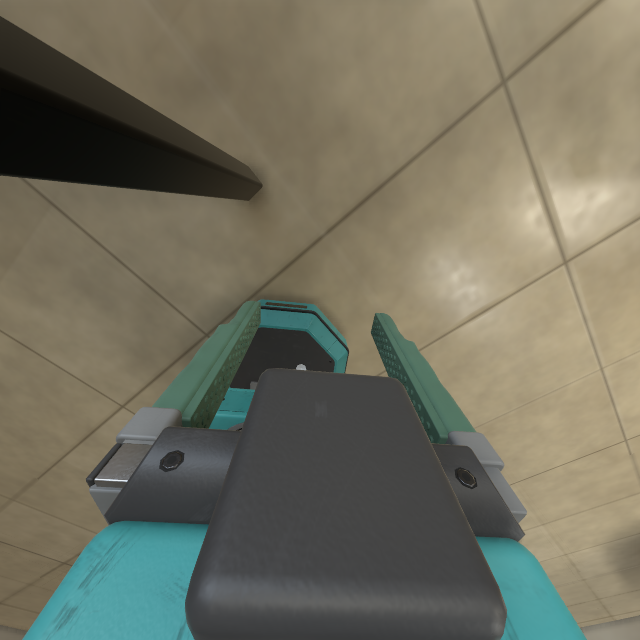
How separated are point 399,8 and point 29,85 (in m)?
0.81

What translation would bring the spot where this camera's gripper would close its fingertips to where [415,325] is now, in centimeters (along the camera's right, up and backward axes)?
(37.8, -2.3, -74.8)

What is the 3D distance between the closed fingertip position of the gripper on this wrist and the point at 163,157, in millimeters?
265

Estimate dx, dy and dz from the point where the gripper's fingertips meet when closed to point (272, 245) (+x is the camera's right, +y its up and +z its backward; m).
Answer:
(-0.157, 0.248, -0.611)

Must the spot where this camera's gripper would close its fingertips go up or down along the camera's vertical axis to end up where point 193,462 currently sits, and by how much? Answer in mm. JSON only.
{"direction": "down", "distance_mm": 33}

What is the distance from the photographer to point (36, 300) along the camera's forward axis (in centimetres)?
85.5

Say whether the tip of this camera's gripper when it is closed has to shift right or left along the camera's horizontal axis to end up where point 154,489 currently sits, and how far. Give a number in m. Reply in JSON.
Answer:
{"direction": "left", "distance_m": 0.031}

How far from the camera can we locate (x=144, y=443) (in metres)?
0.06

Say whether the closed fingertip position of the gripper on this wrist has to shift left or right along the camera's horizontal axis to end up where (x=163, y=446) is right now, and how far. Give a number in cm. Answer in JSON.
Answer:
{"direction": "left", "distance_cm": 3.4}

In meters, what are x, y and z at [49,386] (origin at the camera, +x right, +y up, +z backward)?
(-1.196, -0.294, -1.029)

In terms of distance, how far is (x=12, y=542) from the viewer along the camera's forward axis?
63.85 inches

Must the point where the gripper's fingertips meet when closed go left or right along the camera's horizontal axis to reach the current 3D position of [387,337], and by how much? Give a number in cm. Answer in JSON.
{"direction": "right", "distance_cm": 4.1}

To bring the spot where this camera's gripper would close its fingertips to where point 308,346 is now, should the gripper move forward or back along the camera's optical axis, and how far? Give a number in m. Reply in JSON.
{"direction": "forward", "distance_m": 0.596}

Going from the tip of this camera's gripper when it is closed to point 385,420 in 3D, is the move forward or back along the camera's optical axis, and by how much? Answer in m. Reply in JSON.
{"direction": "back", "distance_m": 0.129}

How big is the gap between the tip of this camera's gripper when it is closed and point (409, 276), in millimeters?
752

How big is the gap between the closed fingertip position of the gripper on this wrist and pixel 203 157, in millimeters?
333

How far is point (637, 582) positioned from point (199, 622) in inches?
162.94

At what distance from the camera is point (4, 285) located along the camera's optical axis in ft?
2.72

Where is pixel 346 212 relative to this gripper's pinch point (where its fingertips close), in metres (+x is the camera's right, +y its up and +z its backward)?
(0.086, 0.339, -0.570)

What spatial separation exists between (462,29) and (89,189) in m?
1.10
